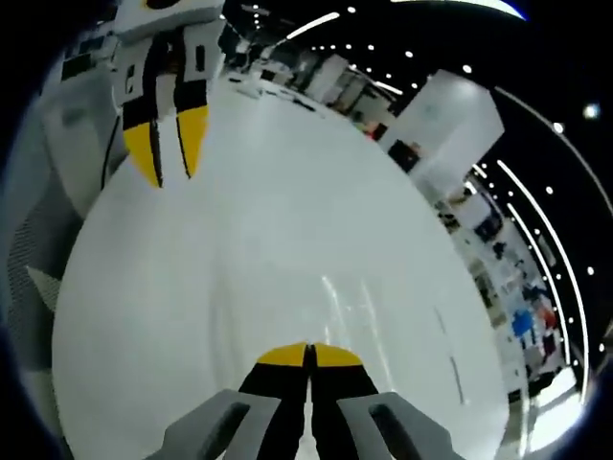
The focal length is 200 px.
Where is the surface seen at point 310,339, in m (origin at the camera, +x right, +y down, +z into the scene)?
(0.004, 0.096, 0.188)

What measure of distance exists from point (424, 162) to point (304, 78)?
12.842ft

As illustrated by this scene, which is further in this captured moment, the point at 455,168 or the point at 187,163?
the point at 455,168

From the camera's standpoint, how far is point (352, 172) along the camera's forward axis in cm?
57.6

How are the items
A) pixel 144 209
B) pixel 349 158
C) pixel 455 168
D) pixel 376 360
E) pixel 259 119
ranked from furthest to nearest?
pixel 455 168 > pixel 349 158 > pixel 259 119 > pixel 376 360 > pixel 144 209

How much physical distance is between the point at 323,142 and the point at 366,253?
1.589ft

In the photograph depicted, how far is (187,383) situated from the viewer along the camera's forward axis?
0.107 meters

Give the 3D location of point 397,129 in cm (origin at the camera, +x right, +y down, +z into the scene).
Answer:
(126.0, -159.3, 227.8)

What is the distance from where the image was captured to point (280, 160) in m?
0.391

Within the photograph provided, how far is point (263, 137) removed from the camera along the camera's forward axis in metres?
0.432

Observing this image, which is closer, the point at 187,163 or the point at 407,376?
the point at 187,163

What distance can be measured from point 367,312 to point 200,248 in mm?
217

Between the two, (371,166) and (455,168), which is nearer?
(371,166)

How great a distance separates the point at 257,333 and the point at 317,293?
0.089 m

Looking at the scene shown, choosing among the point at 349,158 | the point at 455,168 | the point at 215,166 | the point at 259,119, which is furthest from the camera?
the point at 455,168

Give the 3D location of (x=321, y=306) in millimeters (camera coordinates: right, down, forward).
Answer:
(16, 70, 222)

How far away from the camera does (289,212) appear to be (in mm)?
298

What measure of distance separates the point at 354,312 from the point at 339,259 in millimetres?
82

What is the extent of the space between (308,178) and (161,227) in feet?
0.988

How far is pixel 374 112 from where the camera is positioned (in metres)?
4.014

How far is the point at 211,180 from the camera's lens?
0.832ft

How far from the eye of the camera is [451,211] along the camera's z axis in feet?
6.101

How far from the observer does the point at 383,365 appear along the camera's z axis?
0.682 ft
